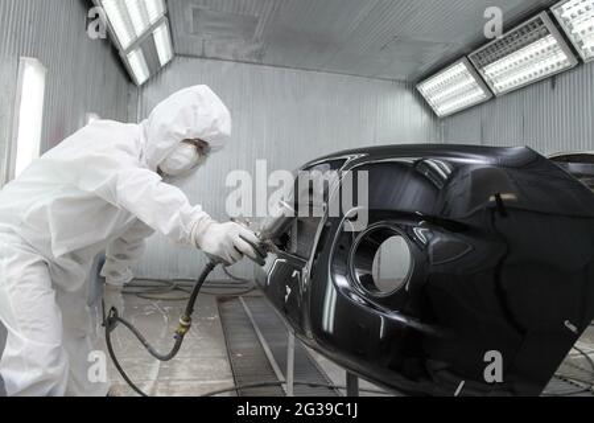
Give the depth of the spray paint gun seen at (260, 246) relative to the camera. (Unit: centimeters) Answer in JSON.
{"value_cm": 154.8}
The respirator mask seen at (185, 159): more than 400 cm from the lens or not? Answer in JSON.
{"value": false}
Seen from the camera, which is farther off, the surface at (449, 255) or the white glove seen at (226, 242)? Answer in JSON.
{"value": "white glove seen at (226, 242)"}
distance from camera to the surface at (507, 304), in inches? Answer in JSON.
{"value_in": 46.9}
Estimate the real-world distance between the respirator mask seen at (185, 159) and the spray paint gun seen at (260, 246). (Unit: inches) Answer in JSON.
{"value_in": 24.2}
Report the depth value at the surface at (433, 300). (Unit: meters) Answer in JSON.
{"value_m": 1.195}
